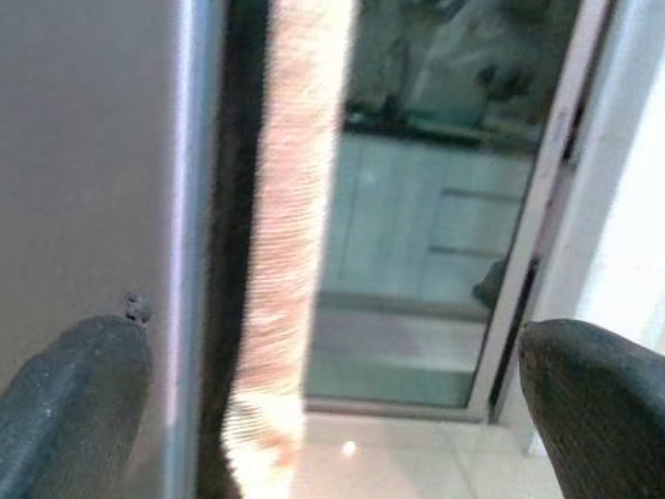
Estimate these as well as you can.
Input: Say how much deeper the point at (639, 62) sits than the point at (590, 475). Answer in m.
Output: Approx. 1.056 m.
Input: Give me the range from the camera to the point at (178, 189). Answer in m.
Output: Approx. 0.187 m.
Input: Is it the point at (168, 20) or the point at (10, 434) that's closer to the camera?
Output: The point at (10, 434).
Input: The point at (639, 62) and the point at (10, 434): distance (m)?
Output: Approx. 1.283 m.
